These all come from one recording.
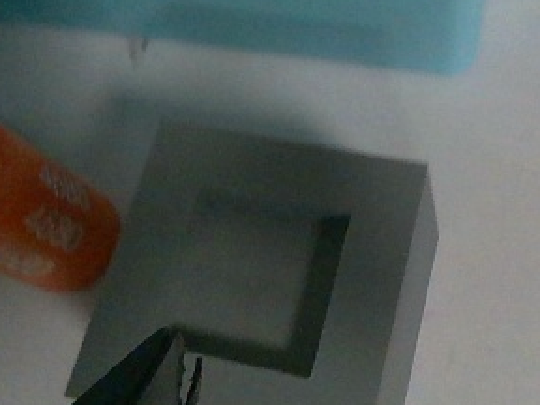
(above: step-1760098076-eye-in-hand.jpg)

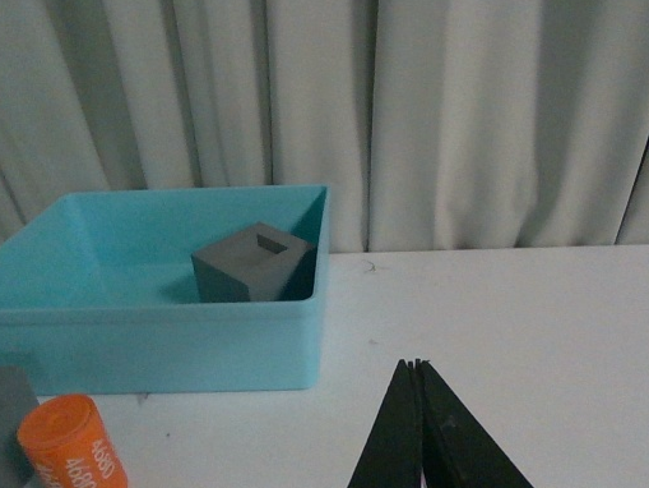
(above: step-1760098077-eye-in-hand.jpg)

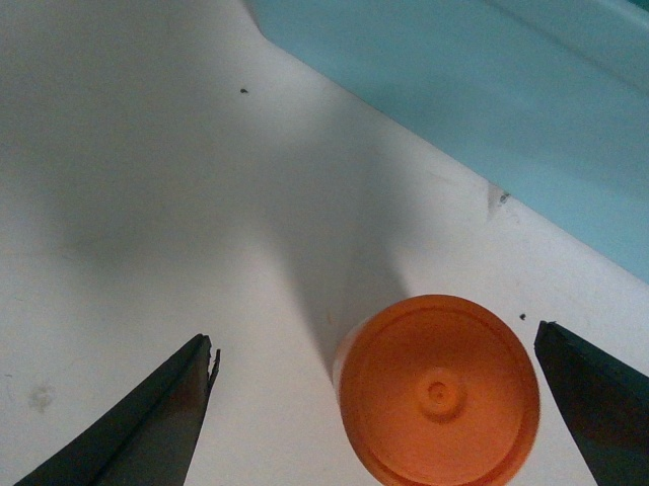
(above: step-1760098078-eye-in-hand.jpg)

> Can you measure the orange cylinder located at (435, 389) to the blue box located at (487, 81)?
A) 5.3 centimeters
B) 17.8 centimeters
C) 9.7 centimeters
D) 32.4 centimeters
C) 9.7 centimeters
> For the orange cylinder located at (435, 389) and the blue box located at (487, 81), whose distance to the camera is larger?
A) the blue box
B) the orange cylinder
A) the blue box
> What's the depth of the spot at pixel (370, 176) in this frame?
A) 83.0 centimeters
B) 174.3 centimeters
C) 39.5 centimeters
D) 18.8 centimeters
D) 18.8 centimeters
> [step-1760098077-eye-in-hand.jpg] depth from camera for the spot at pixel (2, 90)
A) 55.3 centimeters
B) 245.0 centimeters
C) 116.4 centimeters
A) 55.3 centimeters
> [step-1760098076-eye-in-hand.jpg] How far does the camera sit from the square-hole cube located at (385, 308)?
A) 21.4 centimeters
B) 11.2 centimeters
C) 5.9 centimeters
A) 21.4 centimeters
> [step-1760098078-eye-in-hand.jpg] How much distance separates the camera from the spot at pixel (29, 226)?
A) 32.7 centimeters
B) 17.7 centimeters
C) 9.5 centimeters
B) 17.7 centimeters
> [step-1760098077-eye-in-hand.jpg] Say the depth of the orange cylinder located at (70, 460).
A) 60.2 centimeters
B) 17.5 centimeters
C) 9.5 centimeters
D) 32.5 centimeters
D) 32.5 centimeters
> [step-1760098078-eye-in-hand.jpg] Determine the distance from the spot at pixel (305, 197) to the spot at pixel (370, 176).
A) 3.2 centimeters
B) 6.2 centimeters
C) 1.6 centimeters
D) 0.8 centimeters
A) 3.2 centimeters
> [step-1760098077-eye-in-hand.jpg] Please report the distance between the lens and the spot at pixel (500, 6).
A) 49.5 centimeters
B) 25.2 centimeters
A) 49.5 centimeters
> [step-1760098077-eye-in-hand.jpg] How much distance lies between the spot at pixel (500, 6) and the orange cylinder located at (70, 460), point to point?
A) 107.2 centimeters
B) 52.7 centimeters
B) 52.7 centimeters
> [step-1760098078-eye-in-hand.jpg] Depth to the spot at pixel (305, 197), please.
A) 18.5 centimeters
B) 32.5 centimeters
A) 18.5 centimeters
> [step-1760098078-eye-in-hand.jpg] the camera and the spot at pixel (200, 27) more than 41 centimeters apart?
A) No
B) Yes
A) No
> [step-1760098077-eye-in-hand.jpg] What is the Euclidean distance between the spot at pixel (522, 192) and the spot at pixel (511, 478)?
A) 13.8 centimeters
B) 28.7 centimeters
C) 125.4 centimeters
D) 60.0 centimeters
D) 60.0 centimeters
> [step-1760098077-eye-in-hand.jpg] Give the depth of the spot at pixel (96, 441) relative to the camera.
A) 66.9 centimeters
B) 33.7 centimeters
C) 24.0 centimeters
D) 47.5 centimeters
B) 33.7 centimeters
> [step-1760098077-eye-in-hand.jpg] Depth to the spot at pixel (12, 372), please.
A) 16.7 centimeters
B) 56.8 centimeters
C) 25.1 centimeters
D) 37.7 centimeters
D) 37.7 centimeters
